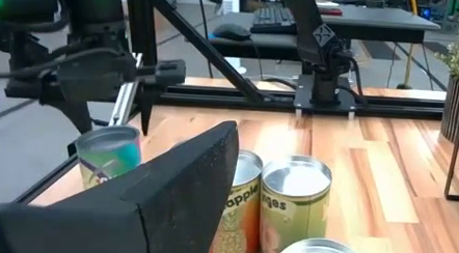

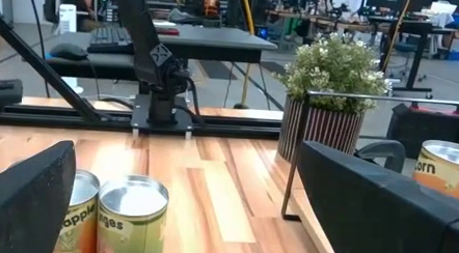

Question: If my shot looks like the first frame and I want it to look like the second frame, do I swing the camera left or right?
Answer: right

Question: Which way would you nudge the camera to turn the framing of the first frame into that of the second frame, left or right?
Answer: right

